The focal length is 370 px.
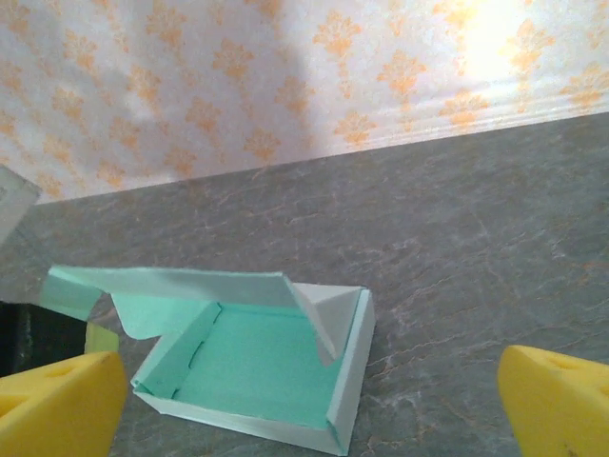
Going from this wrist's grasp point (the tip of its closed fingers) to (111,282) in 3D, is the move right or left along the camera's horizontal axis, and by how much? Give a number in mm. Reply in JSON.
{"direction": "left", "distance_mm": 111}

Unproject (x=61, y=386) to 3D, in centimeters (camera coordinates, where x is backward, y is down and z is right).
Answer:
(-7.2, 3.2, -4.9)

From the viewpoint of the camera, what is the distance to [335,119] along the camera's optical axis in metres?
0.520

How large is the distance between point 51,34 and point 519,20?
23.71 inches

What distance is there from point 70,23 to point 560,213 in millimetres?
632

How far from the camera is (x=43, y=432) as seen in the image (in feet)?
0.220

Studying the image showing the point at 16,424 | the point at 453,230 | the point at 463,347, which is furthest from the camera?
the point at 453,230

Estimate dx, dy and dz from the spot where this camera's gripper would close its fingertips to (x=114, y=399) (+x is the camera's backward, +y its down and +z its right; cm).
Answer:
(0.4, 0.7, -4.7)

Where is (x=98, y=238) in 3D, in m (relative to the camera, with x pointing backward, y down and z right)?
(-0.538, 0.019, -0.306)

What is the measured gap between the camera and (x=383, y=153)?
1.695 feet

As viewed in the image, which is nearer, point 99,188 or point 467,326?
point 467,326

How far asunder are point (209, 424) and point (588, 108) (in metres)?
0.546

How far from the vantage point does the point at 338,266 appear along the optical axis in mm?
361

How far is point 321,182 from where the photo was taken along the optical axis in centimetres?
49.8

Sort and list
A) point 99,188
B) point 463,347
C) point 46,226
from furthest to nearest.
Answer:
point 99,188 > point 46,226 > point 463,347

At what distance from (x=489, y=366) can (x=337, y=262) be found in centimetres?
16.1

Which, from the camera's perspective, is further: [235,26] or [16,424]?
[235,26]

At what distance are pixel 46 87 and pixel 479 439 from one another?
0.694 m

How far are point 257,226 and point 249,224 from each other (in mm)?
14

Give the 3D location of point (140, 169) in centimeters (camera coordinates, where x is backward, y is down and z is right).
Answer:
(-62.6, -9.4, -28.4)

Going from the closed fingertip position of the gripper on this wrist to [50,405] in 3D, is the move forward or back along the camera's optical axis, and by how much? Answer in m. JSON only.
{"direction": "back", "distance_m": 0.025}

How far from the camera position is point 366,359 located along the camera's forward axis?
27.1cm

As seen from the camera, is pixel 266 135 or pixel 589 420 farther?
pixel 266 135

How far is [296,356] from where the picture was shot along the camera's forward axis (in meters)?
0.286

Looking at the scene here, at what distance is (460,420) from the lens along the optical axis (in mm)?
225

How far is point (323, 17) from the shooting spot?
0.446 m

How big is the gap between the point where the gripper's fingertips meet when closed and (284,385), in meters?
0.197
